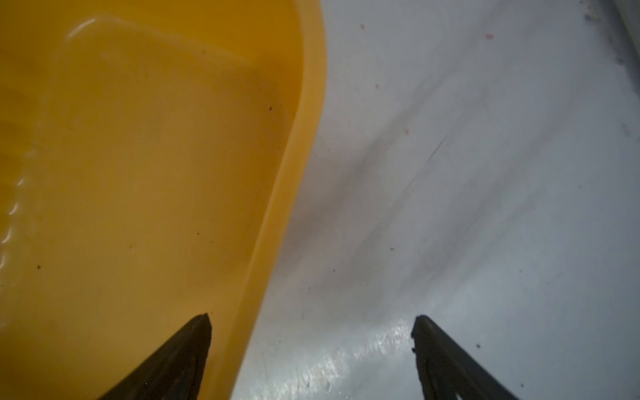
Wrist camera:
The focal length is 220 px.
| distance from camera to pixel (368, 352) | 118 mm |
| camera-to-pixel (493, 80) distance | 116 mm |
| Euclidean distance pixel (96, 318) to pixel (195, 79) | 129 mm |
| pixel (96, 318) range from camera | 118 mm |
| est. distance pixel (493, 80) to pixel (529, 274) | 95 mm |
